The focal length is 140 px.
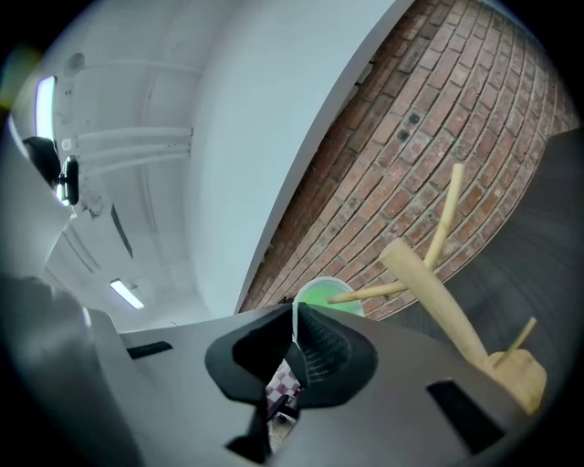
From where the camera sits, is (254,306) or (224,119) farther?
(254,306)

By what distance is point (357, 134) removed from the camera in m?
0.41

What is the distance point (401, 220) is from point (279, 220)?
0.53 m

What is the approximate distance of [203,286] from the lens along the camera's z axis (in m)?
2.32

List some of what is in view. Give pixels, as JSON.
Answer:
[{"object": "mug tree", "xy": [438, 292]}, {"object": "green cup", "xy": [316, 294]}]

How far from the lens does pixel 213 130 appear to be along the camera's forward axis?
2.430 ft

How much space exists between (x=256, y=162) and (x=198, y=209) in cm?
108.8

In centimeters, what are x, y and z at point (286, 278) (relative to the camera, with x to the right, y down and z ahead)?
(-5.9, 27.1, 85.5)

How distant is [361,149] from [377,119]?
121 mm

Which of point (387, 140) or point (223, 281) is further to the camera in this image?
point (223, 281)

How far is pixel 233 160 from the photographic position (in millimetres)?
670

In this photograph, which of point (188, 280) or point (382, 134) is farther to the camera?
point (188, 280)

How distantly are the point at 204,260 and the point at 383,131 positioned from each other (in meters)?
2.03

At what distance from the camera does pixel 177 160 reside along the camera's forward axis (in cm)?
132.6

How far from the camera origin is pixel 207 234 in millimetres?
1236

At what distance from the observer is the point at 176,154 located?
1052 mm

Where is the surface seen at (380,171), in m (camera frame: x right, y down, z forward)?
(0.289, -0.219, 0.406)

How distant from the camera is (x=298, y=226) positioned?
688 millimetres
